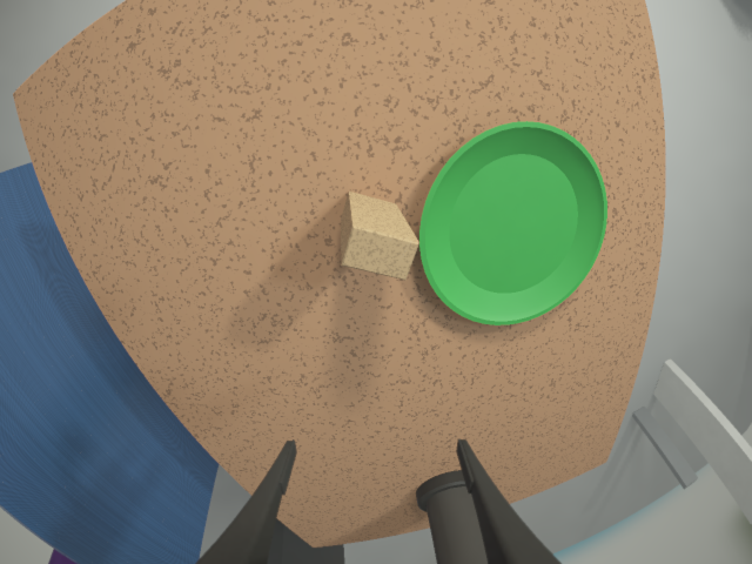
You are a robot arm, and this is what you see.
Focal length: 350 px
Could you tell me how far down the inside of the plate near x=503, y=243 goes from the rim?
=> 1.1 centimeters
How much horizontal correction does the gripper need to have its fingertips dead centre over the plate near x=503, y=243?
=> 12.7 centimeters
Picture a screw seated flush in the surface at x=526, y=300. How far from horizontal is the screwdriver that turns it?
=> 65 deg
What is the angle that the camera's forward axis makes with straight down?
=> 28 deg
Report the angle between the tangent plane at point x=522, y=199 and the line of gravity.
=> 90 deg
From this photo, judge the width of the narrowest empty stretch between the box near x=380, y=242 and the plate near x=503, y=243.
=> 1.6 centimeters
